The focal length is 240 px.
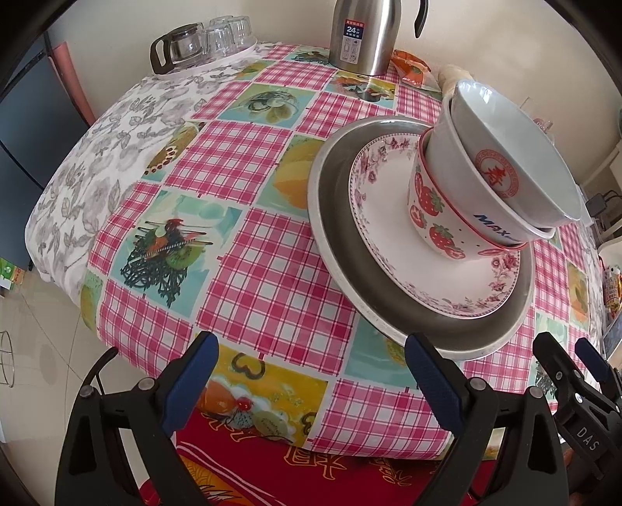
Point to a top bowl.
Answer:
(512, 129)

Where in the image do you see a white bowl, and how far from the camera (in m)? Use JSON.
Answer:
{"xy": [446, 155], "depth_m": 0.106}

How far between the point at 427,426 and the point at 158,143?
1.514 ft

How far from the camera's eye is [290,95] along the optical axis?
0.297 metres

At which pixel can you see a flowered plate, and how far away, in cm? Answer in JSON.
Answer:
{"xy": [388, 217], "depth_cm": 18.5}

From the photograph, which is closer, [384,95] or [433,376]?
[433,376]

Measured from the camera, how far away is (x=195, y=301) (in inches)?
7.22

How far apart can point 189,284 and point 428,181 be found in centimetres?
19.9

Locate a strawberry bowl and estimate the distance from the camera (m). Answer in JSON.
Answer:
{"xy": [432, 217], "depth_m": 0.143}

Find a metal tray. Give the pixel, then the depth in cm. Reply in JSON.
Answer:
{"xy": [334, 217], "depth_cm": 15.7}

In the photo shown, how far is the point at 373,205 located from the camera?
7.33 inches

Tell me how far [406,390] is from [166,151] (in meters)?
0.384

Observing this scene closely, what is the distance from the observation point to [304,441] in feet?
0.522

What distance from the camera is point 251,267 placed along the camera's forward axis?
0.654 feet

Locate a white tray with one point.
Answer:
(233,54)

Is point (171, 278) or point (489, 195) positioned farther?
point (171, 278)

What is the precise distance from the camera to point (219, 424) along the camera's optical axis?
16.2cm

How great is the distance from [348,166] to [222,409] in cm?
22.1

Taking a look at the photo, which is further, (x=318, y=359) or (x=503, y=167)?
(x=318, y=359)

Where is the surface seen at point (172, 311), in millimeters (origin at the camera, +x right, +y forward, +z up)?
(-119, 179, -37)

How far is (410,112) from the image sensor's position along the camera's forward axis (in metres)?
0.300

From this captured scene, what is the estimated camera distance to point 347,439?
0.513 ft

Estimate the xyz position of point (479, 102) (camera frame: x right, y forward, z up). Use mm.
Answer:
(117, 103, 114)
